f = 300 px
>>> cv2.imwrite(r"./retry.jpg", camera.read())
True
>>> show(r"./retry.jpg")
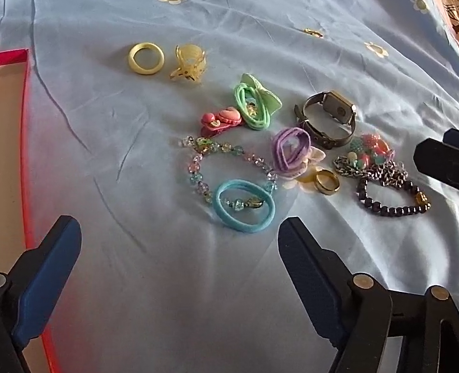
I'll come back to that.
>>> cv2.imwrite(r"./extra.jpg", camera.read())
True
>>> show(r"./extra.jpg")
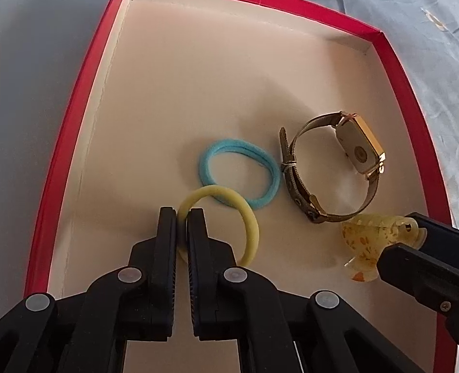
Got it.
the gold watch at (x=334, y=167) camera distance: 167 millimetres
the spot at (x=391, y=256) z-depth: 115 millimetres
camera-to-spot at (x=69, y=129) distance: 105 millimetres
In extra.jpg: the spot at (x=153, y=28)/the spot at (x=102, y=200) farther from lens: the spot at (x=153, y=28)
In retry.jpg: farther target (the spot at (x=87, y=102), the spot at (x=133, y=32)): the spot at (x=133, y=32)
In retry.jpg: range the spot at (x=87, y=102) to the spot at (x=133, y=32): 108 millimetres
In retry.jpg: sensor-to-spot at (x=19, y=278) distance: 68 millimetres
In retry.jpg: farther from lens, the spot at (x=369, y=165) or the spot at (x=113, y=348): the spot at (x=369, y=165)
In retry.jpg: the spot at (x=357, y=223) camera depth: 209 millimetres
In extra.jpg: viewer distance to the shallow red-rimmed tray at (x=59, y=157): 98 millimetres
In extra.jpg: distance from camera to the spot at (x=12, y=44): 157 millimetres
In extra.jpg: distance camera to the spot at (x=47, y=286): 90 millimetres
